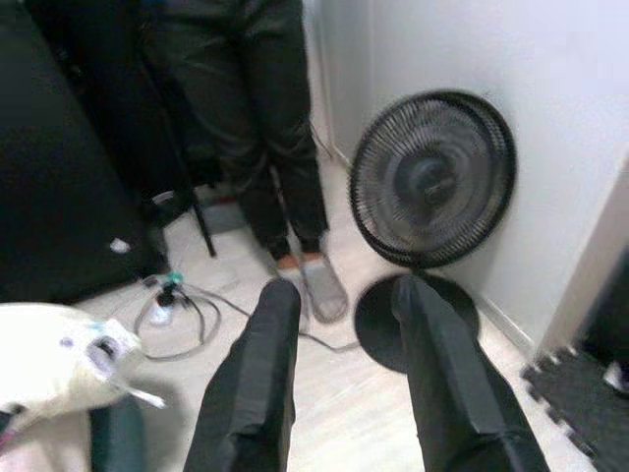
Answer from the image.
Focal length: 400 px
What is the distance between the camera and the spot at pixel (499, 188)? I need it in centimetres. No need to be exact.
That's 80 centimetres.
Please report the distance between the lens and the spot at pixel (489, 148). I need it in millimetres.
Approximately 765 millimetres.
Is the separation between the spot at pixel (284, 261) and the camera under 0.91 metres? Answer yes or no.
no
